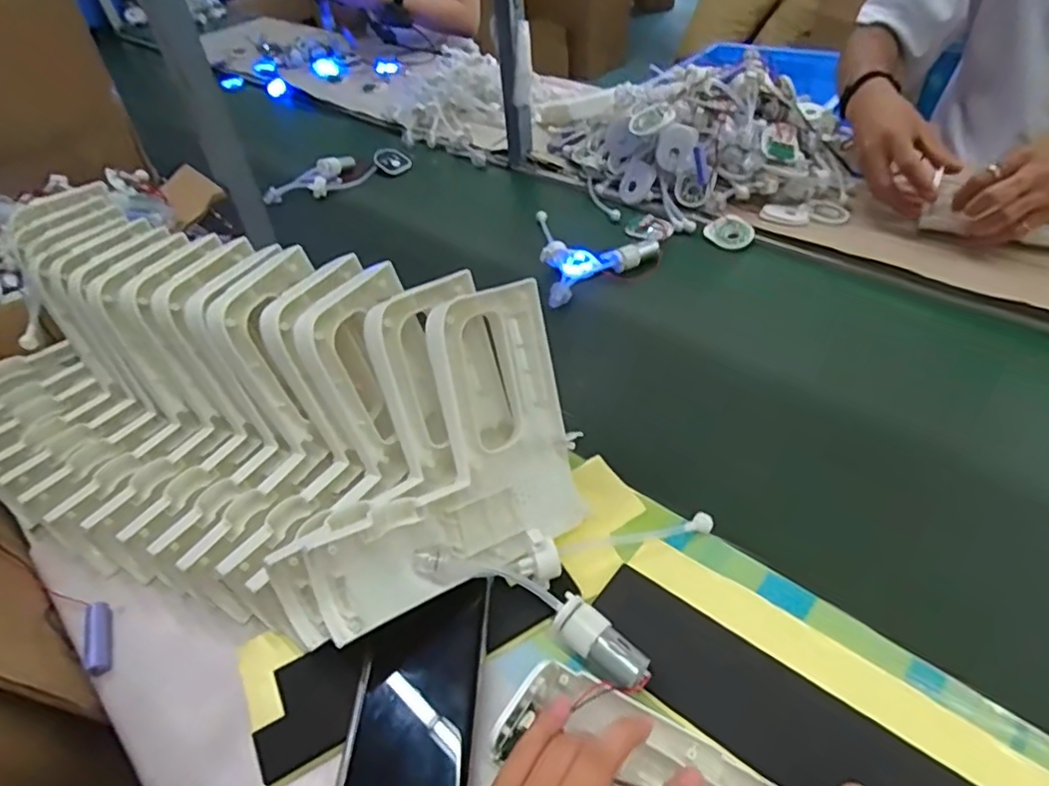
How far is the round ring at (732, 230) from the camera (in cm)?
75.0
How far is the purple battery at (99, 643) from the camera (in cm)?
42.5
